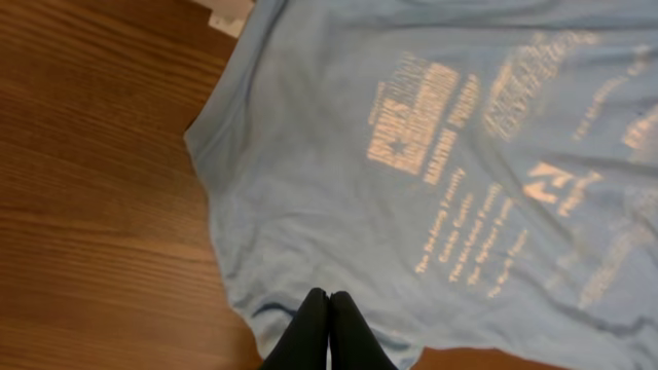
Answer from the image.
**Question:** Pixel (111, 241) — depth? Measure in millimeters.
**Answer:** Estimated at 285 mm.

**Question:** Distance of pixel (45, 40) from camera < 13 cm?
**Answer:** No.

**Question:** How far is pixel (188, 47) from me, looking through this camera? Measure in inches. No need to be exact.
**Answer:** Maybe 9 in.

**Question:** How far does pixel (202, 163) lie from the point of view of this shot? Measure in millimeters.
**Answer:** Estimated at 269 mm.

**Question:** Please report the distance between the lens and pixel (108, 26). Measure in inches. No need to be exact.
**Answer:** I'd estimate 9 in.

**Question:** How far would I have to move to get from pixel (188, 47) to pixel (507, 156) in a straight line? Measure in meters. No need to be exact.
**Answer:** 0.28 m

